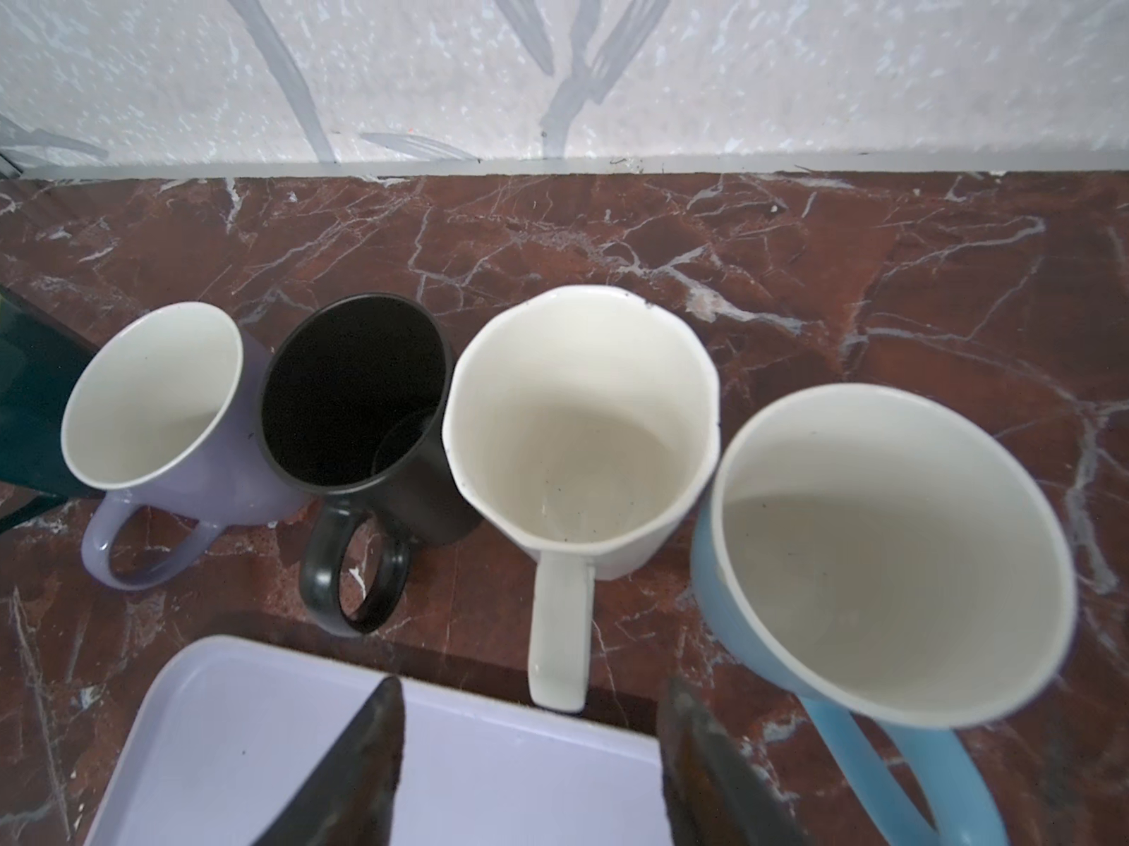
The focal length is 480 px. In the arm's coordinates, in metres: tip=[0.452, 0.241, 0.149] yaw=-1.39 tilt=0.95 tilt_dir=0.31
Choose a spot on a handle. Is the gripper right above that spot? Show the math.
Handle: pixel (564, 579)
Where the gripper would land: (555, 696)
Gap right in the picture ≈ 0.003 m
Gap up in the picture ≈ 0.028 m
Picture right, in the arm's axes = (cos(yaw), sin(yaw)) = (cos(-1.39), sin(-1.39)) = (0.180, -0.984)
Picture up, in the arm's axes = (-sin(yaw), cos(yaw)) = (0.984, 0.180)
Move = gap right × picture right + gap up × picture up = 0.003 × (0.180, -0.984) + 0.028 × (0.984, 0.180) = (0.028, 0.002) m
Target = tip + move = (0.452, 0.241) + (0.028, 0.002) = (0.480, 0.243) m
Length of the move = √(0.028² + 0.002²) = 0.028 m
Lined up (within 0.02 m)? 0.028 ≥ 0.02, so no
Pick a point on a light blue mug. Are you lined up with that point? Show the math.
Light blue mug: pixel (832, 477)
Where the gripper would land: (555, 696)
Gap right in the picture ≈ 0.094 m
Gap up in the picture ≈ 0.063 m
Picture right, in the arm's axes = (cos(yaw), sin(yaw)) = (cos(-1.39), sin(-1.39)) = (0.180, -0.984)
Picture up, in the arm's axes = (-sin(yaw), cos(yaw)) = (0.984, 0.180)
Move = gap right × picture right + gap up × picture up = 0.094 × (0.180, -0.984) + 0.063 × (0.984, 0.180) = (0.079, -0.081) m
Target = tip + move = (0.452, 0.241) + (0.079, -0.081) = (0.531, 0.160) m
Length of the move = √(0.079² + (-0.081)²) = 0.113 m
Lined up (within 0.02 m)? 0.113 ≥ 0.02, so no
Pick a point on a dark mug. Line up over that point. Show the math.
Dark mug: pixel (361, 368)
Where the gripper would land: (555, 696)
Gap right in the picture ≈ -0.094 m
Gap up in the picture ≈ 0.128 m
Picture right, in the arm's axes = (cos(yaw), sin(yaw)) = (cos(-1.39), sin(-1.39)) = (0.180, -0.984)
Picture up, in the arm's axes = (-sin(yaw), cos(yaw)) = (0.984, 0.180)
Move = gap right × picture right + gap up × picture up = -0.094 × (0.180, -0.984) + 0.128 × (0.984, 0.180) = (0.109, 0.116) m
Target = tip + move = (0.452, 0.241) + (0.109, 0.116) = (0.561, 0.357) m
Length of the move = √(0.109² + 0.116²) = 0.159 m
Lined up already (within 0.02 m)? 0.159 ≥ 0.02, so no
